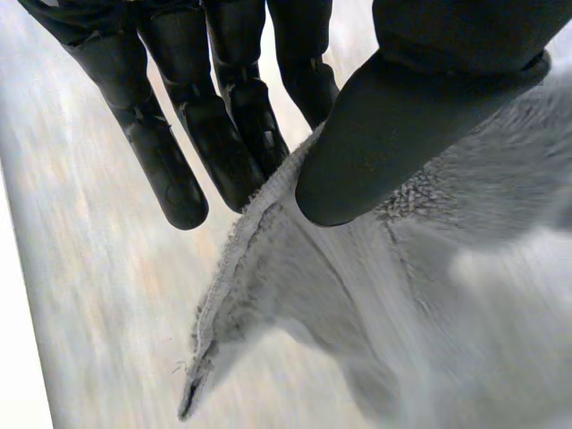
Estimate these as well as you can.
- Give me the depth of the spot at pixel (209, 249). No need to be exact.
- Maybe 55 cm.
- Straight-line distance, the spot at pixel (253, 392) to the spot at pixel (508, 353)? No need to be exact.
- It comes to 41 cm.
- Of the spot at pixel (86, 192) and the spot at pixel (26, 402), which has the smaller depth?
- That's the spot at pixel (26, 402).
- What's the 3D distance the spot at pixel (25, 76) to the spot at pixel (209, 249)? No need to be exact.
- It comes to 41 cm.
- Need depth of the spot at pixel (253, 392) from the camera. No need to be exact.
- Estimated at 52 cm.
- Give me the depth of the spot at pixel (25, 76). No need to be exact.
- 56 cm.
